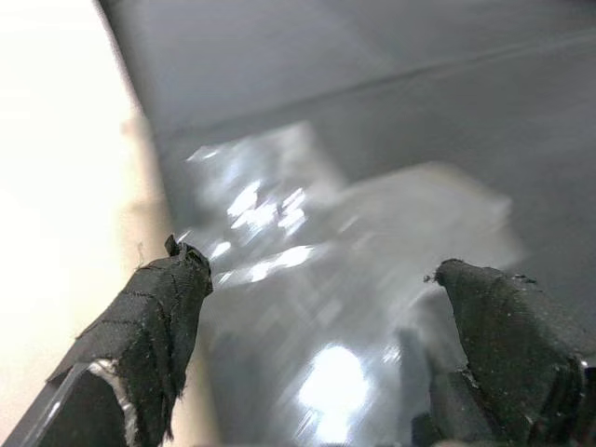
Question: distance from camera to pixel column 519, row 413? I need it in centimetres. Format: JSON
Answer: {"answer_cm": 7}

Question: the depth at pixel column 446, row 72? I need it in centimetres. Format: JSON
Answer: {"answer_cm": 25}

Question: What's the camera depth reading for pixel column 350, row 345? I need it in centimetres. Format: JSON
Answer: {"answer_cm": 13}

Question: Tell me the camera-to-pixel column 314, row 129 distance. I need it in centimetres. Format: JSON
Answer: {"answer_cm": 22}

